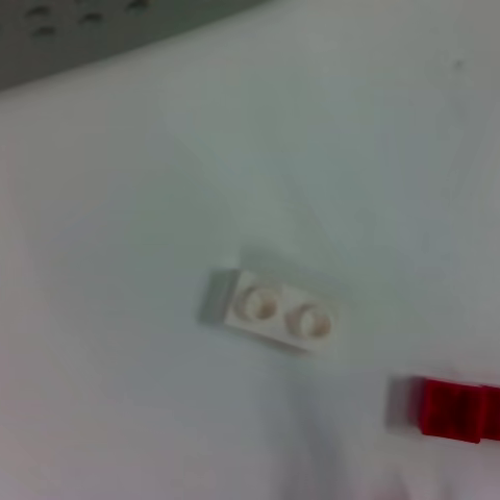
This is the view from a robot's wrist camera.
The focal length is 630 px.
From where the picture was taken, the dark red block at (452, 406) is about 0.18 meters away.
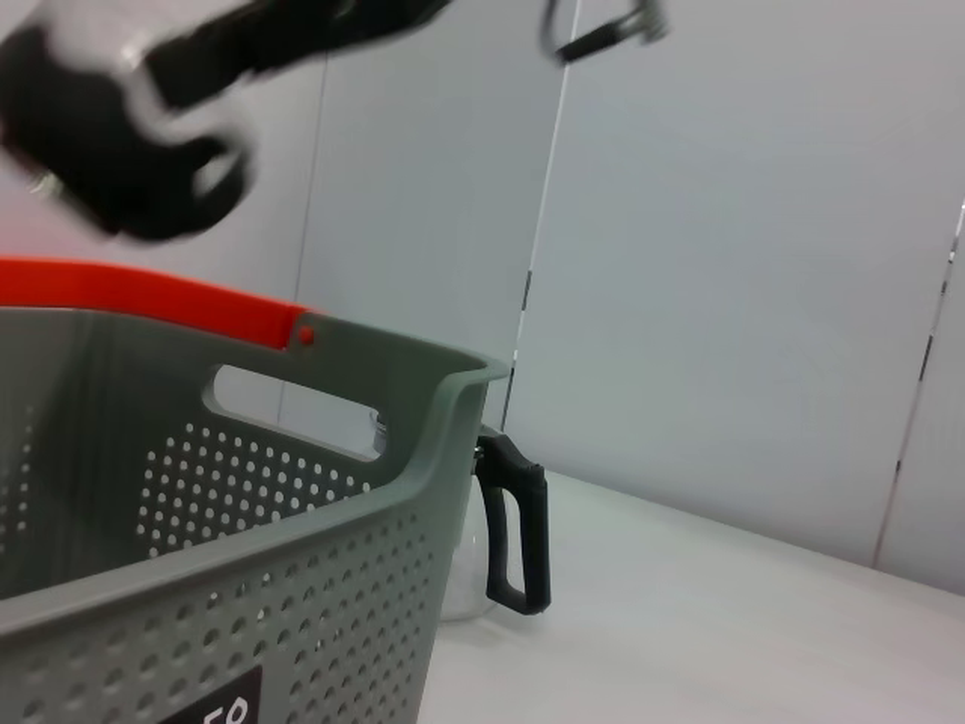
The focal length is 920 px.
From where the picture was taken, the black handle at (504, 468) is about 0.55 meters away.
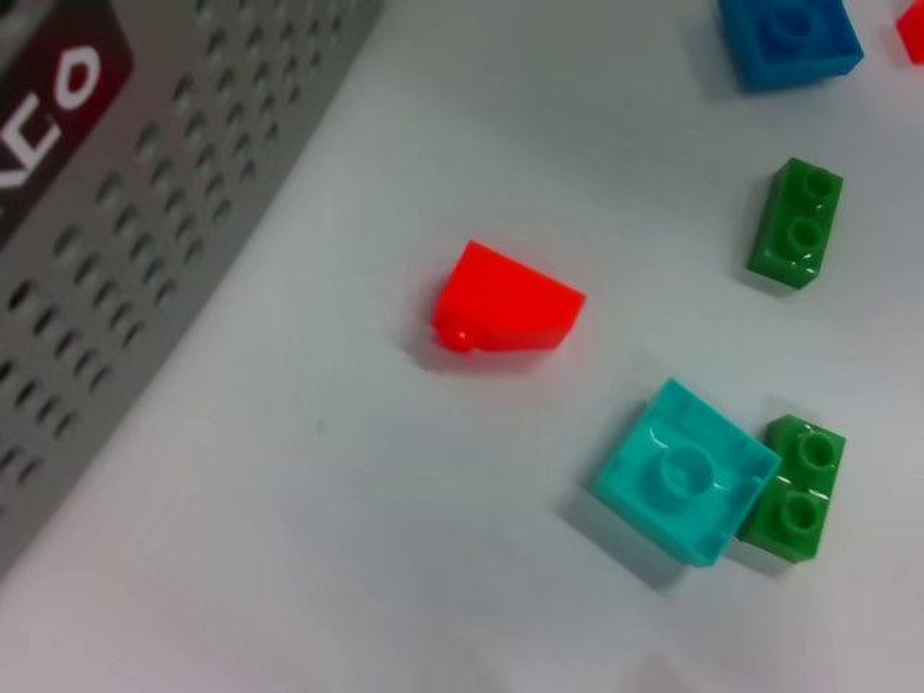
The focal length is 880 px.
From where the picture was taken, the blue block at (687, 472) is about 0.21 meters away.
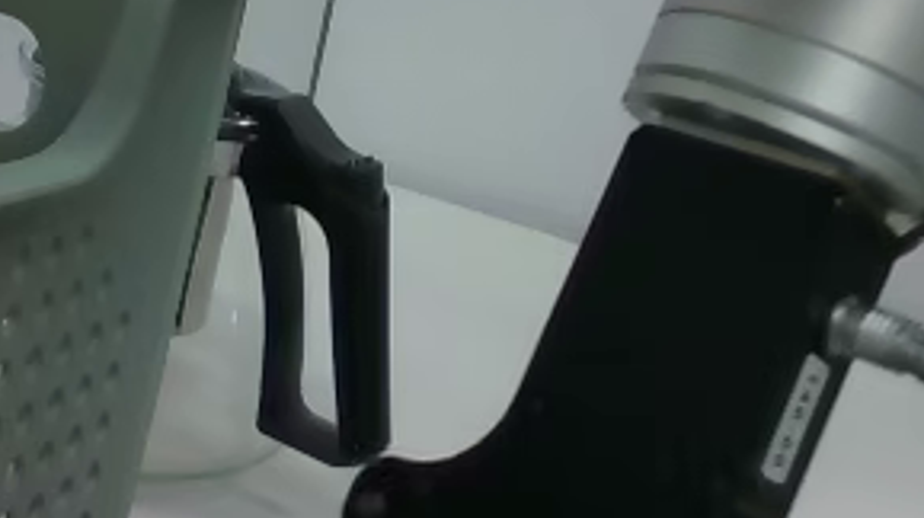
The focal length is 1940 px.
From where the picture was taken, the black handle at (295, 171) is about 0.56 meters away.
